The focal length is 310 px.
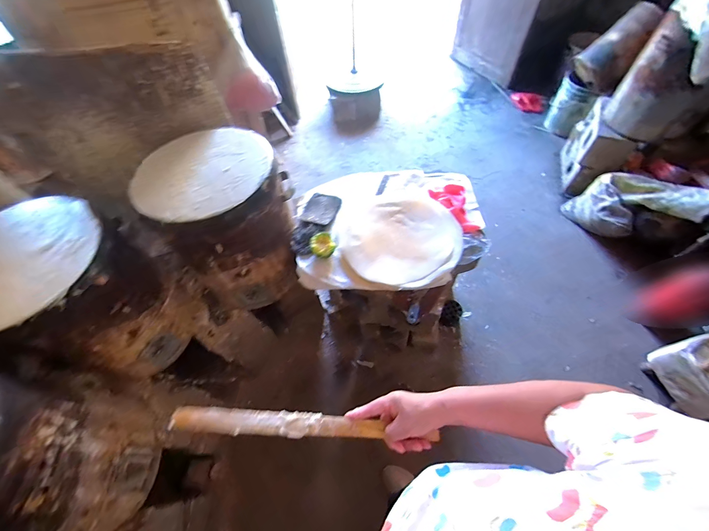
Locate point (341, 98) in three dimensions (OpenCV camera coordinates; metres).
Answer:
(-0.105, -1.345, 2.450)

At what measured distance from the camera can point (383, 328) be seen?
123.1 cm

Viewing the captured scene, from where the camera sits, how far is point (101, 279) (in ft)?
2.40

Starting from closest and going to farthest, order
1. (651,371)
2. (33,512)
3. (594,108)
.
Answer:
(33,512) → (651,371) → (594,108)

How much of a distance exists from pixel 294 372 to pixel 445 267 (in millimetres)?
883

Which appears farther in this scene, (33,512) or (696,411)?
(696,411)

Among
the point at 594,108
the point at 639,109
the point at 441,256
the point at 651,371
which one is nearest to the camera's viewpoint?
the point at 441,256

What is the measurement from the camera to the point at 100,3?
1.39m

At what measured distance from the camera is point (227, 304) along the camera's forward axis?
1.11 m

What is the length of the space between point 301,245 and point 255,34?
1.83 metres

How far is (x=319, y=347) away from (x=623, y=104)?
1975mm

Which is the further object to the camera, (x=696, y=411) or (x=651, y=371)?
(x=651, y=371)

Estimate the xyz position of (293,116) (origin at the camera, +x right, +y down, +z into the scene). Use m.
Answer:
(-0.489, -1.198, 2.453)

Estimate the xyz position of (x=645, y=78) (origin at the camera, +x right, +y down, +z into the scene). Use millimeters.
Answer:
(1294, -830, 1356)

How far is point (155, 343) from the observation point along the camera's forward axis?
0.95m

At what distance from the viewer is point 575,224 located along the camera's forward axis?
64.22 inches

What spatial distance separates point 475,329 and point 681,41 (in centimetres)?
144.1

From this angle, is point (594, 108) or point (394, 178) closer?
point (394, 178)

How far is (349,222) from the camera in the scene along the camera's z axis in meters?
1.07

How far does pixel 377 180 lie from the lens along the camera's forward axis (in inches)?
47.34

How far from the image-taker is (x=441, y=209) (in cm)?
102.8

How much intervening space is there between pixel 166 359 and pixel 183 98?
2.746ft

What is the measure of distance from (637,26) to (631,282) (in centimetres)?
149.0
